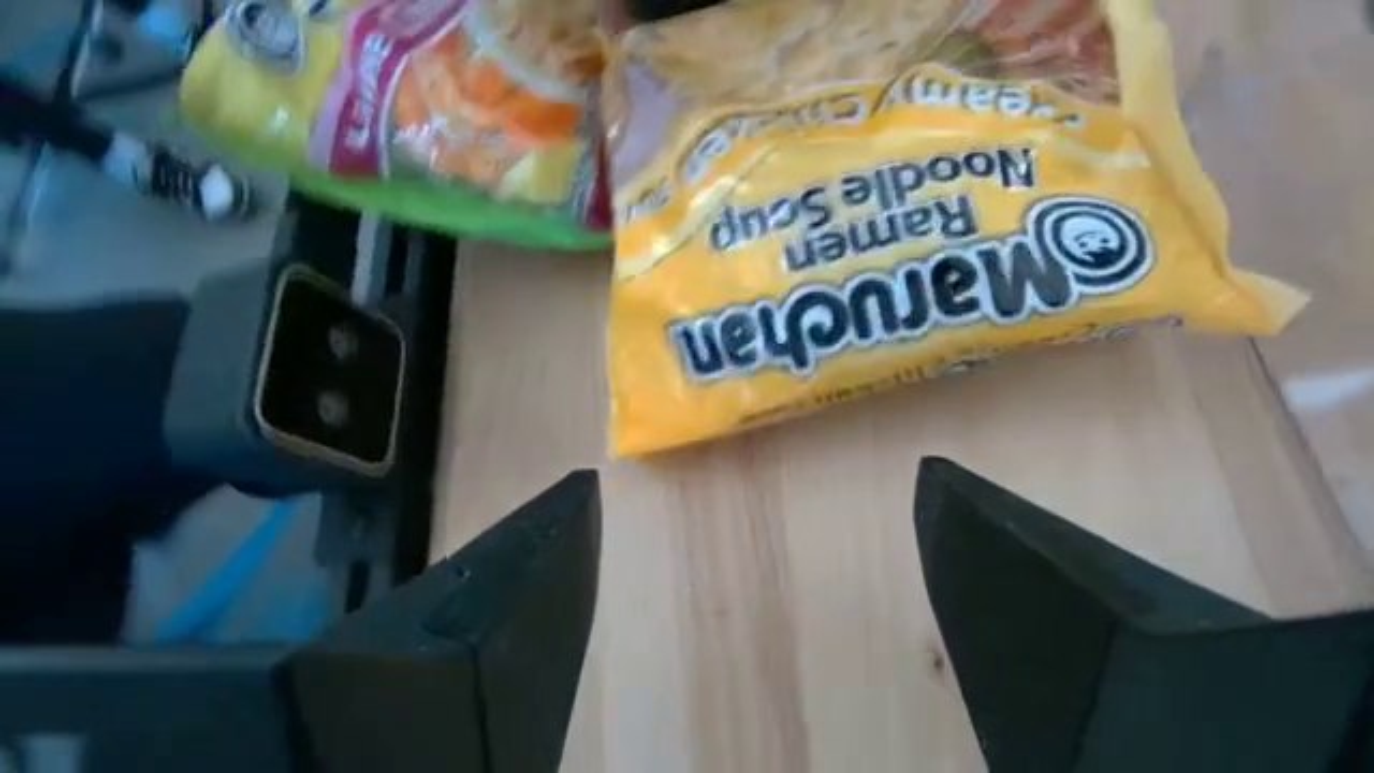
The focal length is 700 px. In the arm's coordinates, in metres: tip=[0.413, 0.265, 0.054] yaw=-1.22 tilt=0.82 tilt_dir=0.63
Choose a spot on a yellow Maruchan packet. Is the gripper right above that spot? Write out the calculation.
Yellow Maruchan packet: pixel (917, 200)
Going straight down, the gripper lands at: (800, 567)
Gap right in the image ≈ 0.034 m
Gap up in the image ≈ 0.066 m
Image right, in the arm's axes = (cos(yaw), sin(yaw)) = (cos(-1.22), sin(-1.22)) = (0.344, -0.939)
Image up, in the arm's axes = (-sin(yaw), cos(yaw)) = (0.939, 0.344)
Move = gap right × image right + gap up × image up = 0.034 × (0.344, -0.939) + 0.066 × (0.939, 0.344) = (0.074, -0.009) m
Target = tip + move = (0.413, 0.265) + (0.074, -0.009) = (0.487, 0.256) m
Length of the move = √(0.074² + (-0.009)²) = 0.075 m
Lined up (within 0.02 m)? 0.075 ≥ 0.02, so no
